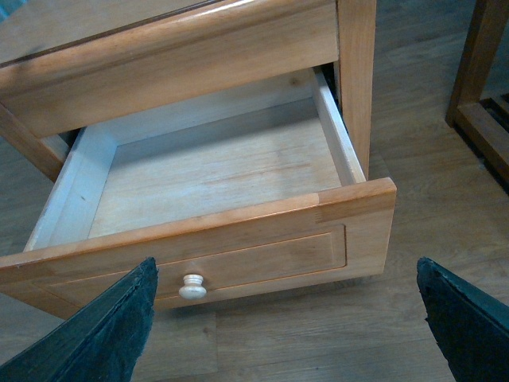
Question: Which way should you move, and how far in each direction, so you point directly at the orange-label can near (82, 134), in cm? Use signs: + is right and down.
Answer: No orange-label can visible

Question: Do you have the pale knob in sight?
Answer: Yes

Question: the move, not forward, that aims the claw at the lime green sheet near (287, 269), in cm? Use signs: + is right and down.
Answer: Not visible

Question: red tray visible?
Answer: No

